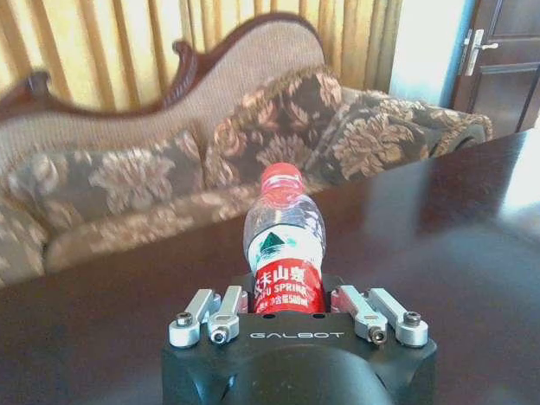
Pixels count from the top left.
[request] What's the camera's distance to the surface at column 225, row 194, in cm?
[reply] About 139.4 cm
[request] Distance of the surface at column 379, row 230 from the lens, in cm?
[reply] About 46.5 cm
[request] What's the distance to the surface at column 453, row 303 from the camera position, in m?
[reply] About 0.354 m
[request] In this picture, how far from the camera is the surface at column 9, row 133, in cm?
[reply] About 120.4 cm
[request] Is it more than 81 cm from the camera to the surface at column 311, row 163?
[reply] Yes
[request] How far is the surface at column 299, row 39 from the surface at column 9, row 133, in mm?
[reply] About 1311 mm
